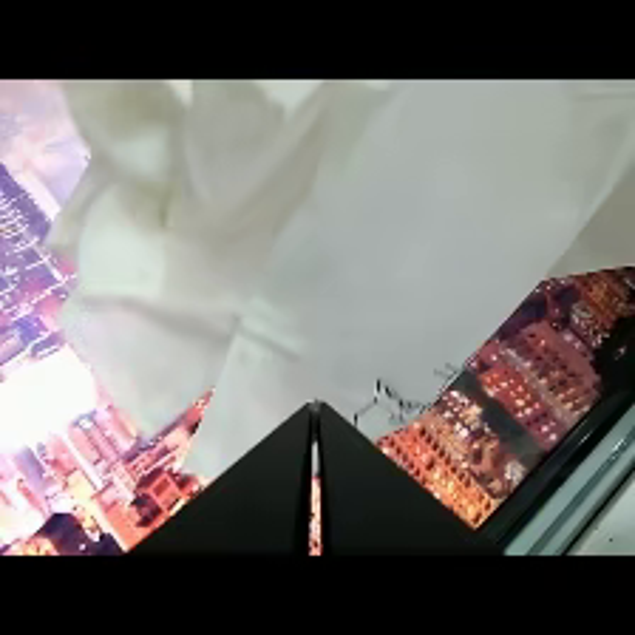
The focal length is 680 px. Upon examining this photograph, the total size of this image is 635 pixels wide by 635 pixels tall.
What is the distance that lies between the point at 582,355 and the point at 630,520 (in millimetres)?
153

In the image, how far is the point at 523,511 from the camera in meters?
0.561

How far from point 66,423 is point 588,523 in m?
0.433

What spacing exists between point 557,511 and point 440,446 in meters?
0.110

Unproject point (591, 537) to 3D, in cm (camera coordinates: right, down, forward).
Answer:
(24.4, 17.3, 56.4)

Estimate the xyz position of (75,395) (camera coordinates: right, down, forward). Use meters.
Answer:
(-0.170, 0.052, 0.524)

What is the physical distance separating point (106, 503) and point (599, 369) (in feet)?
1.496

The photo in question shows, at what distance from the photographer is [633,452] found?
0.607 m

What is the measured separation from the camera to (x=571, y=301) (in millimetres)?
668

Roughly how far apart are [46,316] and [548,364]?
1.457ft

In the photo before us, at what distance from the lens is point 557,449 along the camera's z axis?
592 mm

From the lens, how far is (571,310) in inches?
26.13

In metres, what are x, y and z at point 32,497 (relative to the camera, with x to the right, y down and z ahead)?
(-0.190, 0.122, 0.489)

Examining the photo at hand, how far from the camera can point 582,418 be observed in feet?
2.015

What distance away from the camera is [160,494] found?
0.504 m

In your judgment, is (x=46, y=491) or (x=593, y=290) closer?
(x=46, y=491)

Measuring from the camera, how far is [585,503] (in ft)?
1.888

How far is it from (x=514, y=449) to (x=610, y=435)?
9.9 cm

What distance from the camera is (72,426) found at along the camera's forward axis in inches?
20.18

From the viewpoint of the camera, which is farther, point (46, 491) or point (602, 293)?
point (602, 293)
